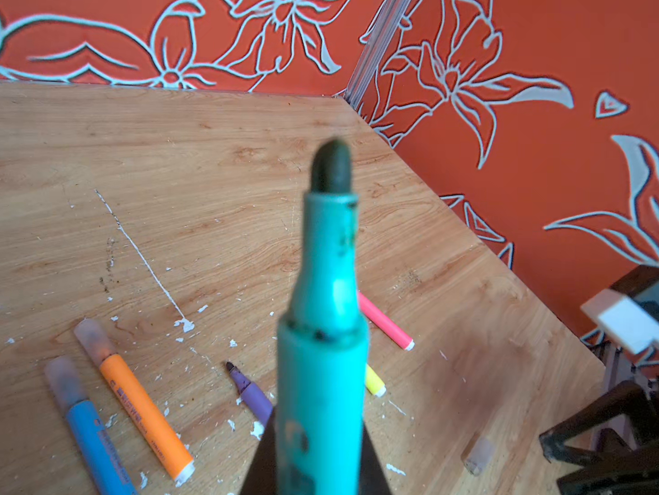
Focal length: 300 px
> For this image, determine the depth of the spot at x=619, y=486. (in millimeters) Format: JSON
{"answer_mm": 194}
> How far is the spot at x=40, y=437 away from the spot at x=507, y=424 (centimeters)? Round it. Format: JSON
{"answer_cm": 43}
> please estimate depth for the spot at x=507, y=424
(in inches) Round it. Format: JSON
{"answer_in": 14}
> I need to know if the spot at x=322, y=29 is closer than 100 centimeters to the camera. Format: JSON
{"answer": true}
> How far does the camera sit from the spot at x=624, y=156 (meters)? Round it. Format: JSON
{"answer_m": 0.51}
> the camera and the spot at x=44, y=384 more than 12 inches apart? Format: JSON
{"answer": false}
